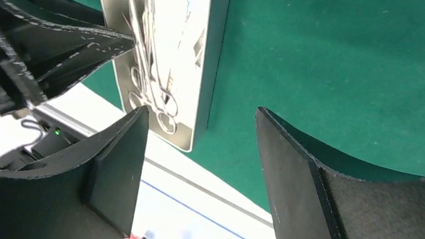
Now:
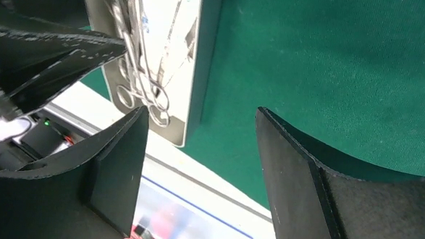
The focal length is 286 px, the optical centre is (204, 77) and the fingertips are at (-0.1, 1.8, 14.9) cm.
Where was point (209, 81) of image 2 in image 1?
[215, 89]
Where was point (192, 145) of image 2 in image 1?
[199, 151]
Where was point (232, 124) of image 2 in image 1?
[236, 129]
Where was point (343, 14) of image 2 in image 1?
[337, 25]
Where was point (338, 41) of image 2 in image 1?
[333, 49]
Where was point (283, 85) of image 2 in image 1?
[283, 90]
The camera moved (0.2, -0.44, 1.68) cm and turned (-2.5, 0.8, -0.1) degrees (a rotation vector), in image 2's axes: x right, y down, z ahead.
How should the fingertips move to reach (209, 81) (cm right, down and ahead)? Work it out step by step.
Same point in image 1: (215, 89)
Lens distortion: small
Without the rotation = (215, 89) rotated by (2.5, -0.8, 0.1) degrees = (211, 77)
Shift in y = 77 − 81 = -4 px, too small to triangulate
Estimated depth ≈ 23.1 cm
Right of the camera = (x − centre x) × depth / focal length = (209 − 204) × 23.1 / 286 = 0.4 cm
Down from the camera = (y − centre y) × depth / focal length = (81 − 77) × 23.1 / 286 = 0.3 cm
Offset = (right, down, depth) − fingertips = (0.4, 0.3, 23.1) − (-0.1, 1.8, 14.9) = (0.5, -1.5, 8.2) cm
Between the fingers? no
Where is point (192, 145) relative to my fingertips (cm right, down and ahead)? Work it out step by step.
Same point in image 1: (199, 151)
Lens distortion: small
Without the rotation = (199, 151) rotated by (2.5, -0.8, 0.1) degrees = (195, 138)
Shift in y = 138 − 145 = -7 px, too small to triangulate
Estimated depth ≈ 32.7 cm
Right of the camera = (x − centre x) × depth / focal length = (192 − 204) × 32.7 / 286 = -1.4 cm
Down from the camera = (y − centre y) × depth / focal length = (145 − 77) × 32.7 / 286 = 7.8 cm
Offset = (right, down, depth) − fingertips = (-1.4, 7.8, 32.7) − (-0.1, 1.8, 14.9) = (-1.3, 6.0, 17.8) cm
Between the fingers? no
